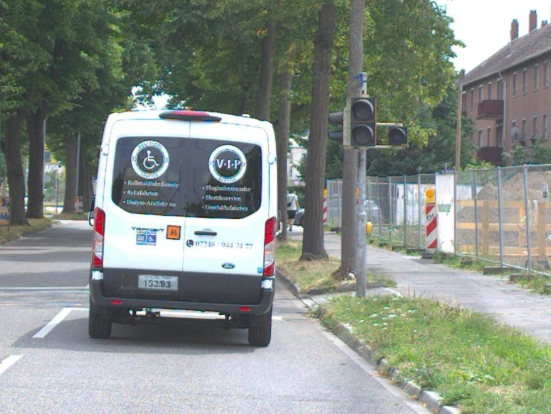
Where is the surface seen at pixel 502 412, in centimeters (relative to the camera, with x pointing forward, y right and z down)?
(1582, 167, 150)

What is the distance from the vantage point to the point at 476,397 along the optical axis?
16.6m

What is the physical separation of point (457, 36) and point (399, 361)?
24.4 m

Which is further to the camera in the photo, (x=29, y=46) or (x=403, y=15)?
(x=29, y=46)

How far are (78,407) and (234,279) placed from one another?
6277 millimetres

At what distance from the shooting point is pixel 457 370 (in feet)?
60.3

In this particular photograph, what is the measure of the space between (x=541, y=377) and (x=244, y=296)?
4.19m

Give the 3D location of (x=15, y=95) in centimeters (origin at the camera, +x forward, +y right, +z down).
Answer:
(6360, -769, -328)

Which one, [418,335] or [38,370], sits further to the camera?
[418,335]

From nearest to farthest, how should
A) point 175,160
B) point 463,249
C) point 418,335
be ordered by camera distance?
point 175,160
point 418,335
point 463,249

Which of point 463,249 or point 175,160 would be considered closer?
point 175,160

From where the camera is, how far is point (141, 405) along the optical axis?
16364mm

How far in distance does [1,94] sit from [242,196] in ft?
137

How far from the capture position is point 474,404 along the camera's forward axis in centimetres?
1651

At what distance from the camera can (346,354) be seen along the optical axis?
2395 cm

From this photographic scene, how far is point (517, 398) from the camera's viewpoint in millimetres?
17449

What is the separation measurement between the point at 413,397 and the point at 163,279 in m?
4.32

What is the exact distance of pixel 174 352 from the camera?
22.9 metres

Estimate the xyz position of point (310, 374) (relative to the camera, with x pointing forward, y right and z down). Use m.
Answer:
(20.76, 0.34, 1.61)

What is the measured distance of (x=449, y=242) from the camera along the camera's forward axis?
50.2 meters

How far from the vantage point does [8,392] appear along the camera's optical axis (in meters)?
17.1

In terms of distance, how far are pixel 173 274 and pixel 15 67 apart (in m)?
42.1

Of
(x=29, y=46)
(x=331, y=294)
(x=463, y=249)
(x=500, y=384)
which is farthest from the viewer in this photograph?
(x=29, y=46)
